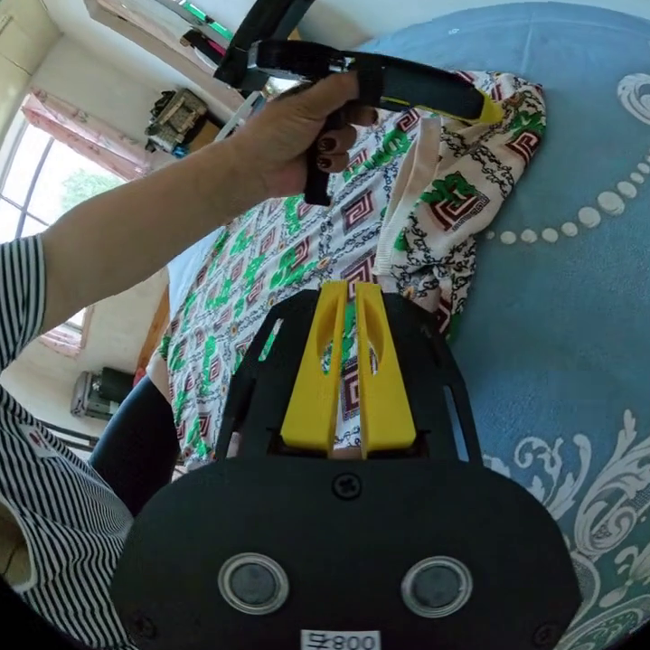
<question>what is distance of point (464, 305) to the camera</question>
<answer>Roughly 19.2 cm.</answer>
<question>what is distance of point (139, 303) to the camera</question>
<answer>Roughly 353.0 cm.</answer>
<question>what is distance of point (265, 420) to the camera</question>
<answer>Roughly 6.8 cm.</answer>
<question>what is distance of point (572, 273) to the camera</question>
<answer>Roughly 13.2 cm.</answer>
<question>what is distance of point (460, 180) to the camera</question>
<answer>Roughly 20.4 cm.</answer>
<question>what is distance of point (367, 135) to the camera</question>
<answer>Roughly 35.8 cm.</answer>
